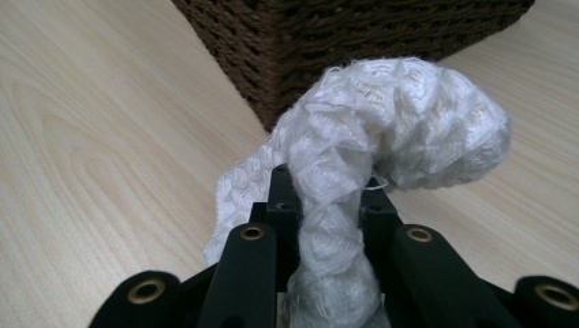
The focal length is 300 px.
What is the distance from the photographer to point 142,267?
140 millimetres

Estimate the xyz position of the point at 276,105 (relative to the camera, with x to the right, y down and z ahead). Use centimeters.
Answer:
(-0.7, -3.3, 16.8)

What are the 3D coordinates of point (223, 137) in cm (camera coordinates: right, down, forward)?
(-4.0, -1.7, 18.3)

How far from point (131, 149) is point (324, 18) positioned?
0.13 metres

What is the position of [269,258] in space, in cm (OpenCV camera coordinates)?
(-0.4, 2.0, 6.2)

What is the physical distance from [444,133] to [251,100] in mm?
131

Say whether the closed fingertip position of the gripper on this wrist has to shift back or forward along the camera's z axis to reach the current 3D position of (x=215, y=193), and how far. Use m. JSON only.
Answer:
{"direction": "forward", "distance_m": 0.050}

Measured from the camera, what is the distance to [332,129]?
0.08 meters

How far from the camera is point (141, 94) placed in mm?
200

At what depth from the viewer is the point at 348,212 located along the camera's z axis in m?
0.08

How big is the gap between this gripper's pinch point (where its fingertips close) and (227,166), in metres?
0.07

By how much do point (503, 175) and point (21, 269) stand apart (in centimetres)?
25.8

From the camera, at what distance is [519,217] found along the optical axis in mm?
160

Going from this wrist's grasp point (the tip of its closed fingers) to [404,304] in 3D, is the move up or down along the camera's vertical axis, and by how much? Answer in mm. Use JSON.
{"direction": "down", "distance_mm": 22}

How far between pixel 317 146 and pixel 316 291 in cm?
3.7

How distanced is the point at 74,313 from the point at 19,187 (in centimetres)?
8.1

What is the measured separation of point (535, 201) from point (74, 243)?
0.25 m

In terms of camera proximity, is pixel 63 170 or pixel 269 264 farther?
pixel 63 170

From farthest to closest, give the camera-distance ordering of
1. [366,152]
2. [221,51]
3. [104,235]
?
[221,51]
[104,235]
[366,152]

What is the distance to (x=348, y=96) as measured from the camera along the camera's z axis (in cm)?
8.1

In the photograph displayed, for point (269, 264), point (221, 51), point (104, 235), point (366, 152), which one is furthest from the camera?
point (221, 51)

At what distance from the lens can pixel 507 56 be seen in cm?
23.3

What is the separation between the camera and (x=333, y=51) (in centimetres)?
15.9

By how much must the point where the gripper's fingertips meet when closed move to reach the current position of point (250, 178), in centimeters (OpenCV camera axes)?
(-2.4, -0.3, 0.4)

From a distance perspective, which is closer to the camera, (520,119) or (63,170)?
(63,170)

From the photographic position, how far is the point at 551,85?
0.22 meters

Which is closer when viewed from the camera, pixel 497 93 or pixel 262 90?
pixel 262 90
